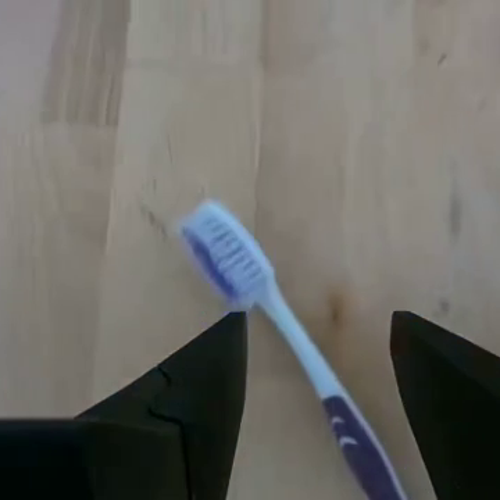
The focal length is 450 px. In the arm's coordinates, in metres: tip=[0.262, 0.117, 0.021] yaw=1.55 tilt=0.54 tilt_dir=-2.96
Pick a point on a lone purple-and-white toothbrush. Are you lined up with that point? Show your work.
Lone purple-and-white toothbrush: at (247, 278)
Going straight down, the gripper lands at: (321, 328)
Gap right in the image ≈ -0.021 m
Gap up in the image ≈ 0.015 m
Image right, in the arm's axes = (cos(yaw), sin(yaw)) = (cos(1.55), sin(1.55)) = (0.021, 1.000)
Image up, in the arm's axes = (-sin(yaw), cos(yaw)) = (-1.000, 0.021)
Move = gap right × image right + gap up × image up = -0.021 × (0.021, 1.000) + 0.015 × (-1.000, 0.021) = (-0.015, -0.021) m
Target = tip + move = (0.262, 0.117) + (-0.015, -0.021) = (0.247, 0.096) m
Length of the move = √((-0.015)² + (-0.021)²) = 0.026 m
Lined up (within 0.02 m)? 0.026 ≥ 0.02, so no
